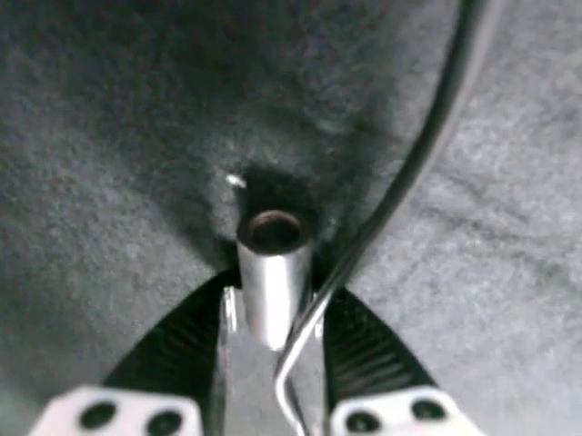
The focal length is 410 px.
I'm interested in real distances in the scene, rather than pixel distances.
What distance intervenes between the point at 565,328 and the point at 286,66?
0.112 meters

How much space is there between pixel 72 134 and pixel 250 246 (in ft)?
0.210

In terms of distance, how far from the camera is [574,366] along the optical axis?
0.440ft

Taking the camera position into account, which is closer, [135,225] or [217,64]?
[217,64]

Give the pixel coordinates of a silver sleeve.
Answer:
(270, 263)

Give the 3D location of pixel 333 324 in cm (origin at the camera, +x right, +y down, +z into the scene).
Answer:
(1.2, 2.8, 10.2)

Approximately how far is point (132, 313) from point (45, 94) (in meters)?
0.099

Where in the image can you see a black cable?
(414,163)

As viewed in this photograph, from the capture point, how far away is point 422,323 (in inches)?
5.15

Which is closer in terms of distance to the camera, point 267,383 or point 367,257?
point 367,257

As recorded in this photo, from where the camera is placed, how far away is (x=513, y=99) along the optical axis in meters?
0.089

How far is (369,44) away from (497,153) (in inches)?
1.54

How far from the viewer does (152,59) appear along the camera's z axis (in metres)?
0.100

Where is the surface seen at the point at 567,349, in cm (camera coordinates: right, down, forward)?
(8.8, 4.3, 12.9)

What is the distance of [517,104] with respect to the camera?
0.294 ft

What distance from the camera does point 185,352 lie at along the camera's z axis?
8.9 centimetres

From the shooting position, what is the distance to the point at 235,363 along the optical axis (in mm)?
181

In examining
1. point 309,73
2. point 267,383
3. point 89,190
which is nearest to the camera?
point 309,73

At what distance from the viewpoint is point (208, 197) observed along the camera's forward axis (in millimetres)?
126
